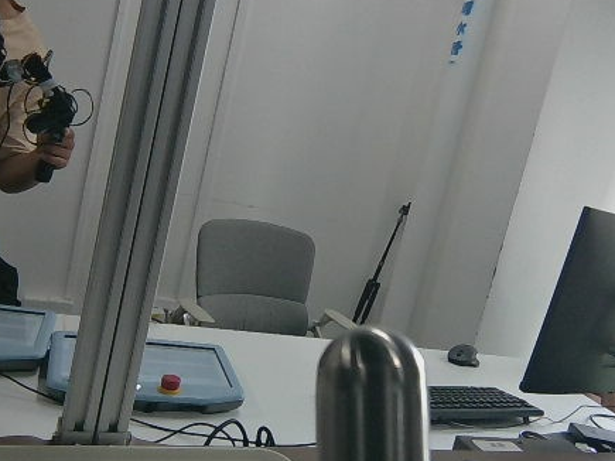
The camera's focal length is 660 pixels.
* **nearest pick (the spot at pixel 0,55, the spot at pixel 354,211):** spot at pixel 0,55
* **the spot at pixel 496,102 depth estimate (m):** 2.51
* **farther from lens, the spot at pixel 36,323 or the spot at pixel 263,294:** spot at pixel 263,294
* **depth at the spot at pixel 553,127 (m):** 2.37
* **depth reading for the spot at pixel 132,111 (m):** 0.59
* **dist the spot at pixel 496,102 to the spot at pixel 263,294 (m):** 1.16
